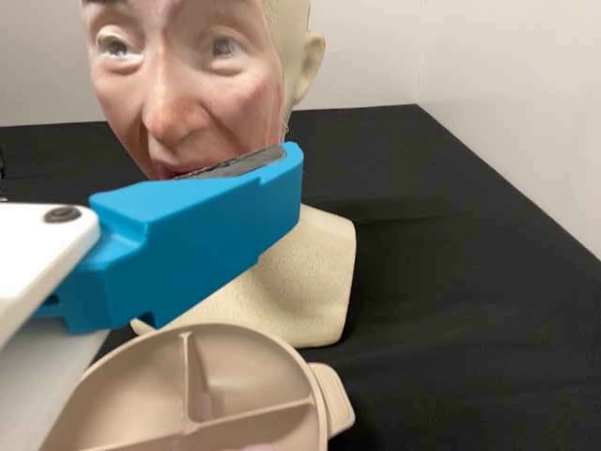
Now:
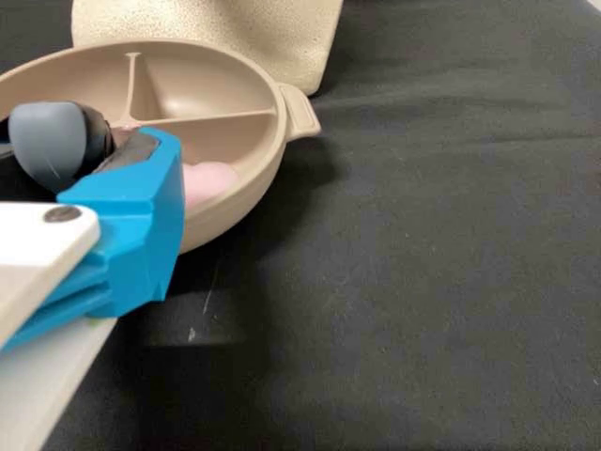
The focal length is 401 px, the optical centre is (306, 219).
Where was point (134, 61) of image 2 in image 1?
[187, 341]
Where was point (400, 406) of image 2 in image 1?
out of view
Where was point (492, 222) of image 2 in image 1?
out of view
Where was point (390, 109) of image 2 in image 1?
[407, 356]
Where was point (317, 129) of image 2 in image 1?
[353, 419]
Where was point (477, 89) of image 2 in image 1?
[480, 328]
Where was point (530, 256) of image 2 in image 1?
out of view
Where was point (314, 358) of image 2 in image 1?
out of view
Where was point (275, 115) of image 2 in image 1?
[314, 405]
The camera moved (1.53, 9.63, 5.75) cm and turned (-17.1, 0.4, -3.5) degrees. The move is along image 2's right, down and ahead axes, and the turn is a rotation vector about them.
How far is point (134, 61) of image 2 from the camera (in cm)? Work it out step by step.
Match in image 1: (187, 341)
Lens distortion: small
With the camera's turn undone = (187, 341) rotated by (17.1, -0.4, 3.5) degrees = (185, 211)
Shift in y = 211 - 61 = 150 px
Pixels from centre = 211 - 219 = -8 px
Depth = (focal length × move down - pixels from centre × move ahead) / shift = (401 × 9.63 - (-8) × 5.75) / 150 = (3861.63 - (-46)) / 150 = 3907.63 / 150 = 26.1 cm
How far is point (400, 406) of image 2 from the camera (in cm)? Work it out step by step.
Match in image 1: out of view, so can't triangulate
Depth by eye ≈ 16.8 cm
